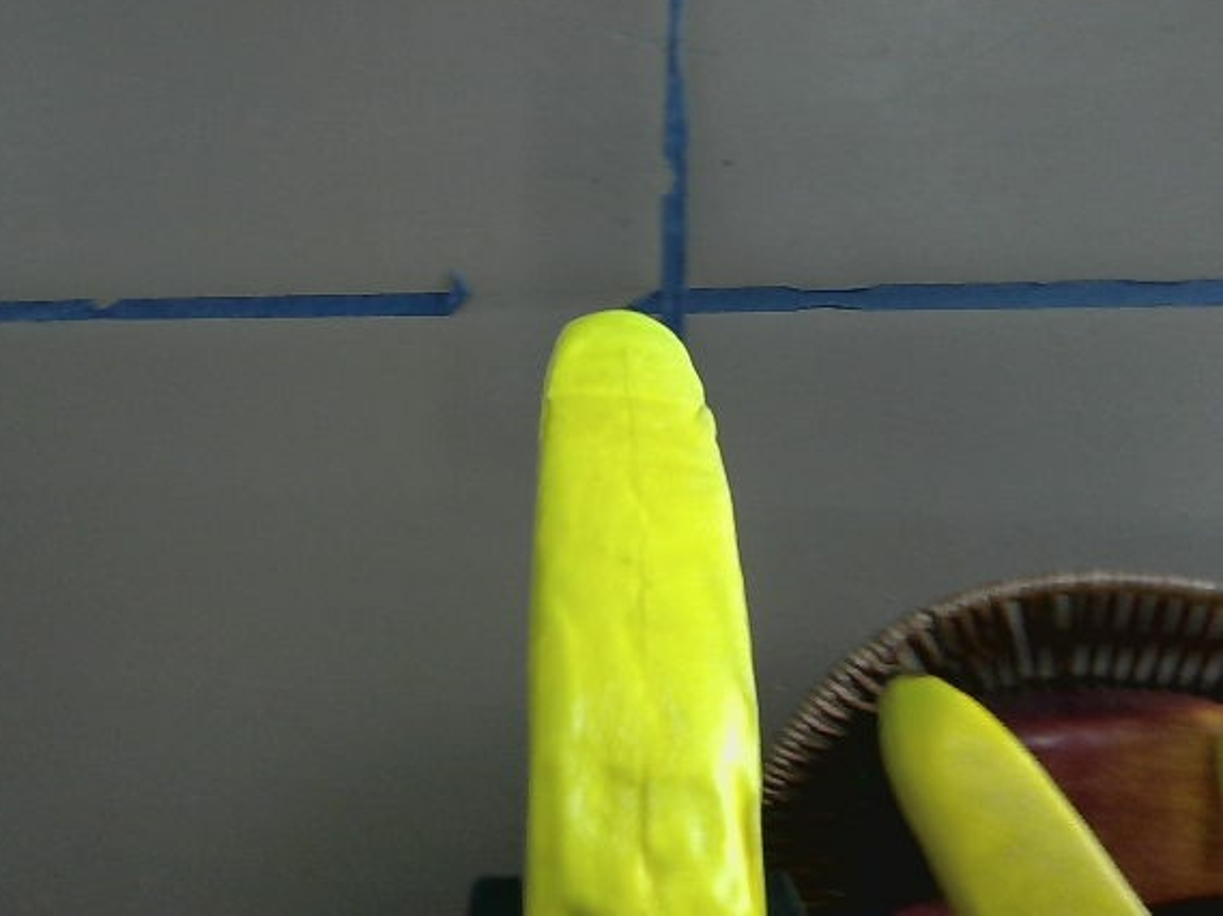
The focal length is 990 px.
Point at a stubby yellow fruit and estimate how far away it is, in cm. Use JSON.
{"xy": [643, 824], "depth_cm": 10.8}
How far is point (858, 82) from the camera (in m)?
0.393
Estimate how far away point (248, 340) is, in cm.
44.1
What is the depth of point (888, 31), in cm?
39.4
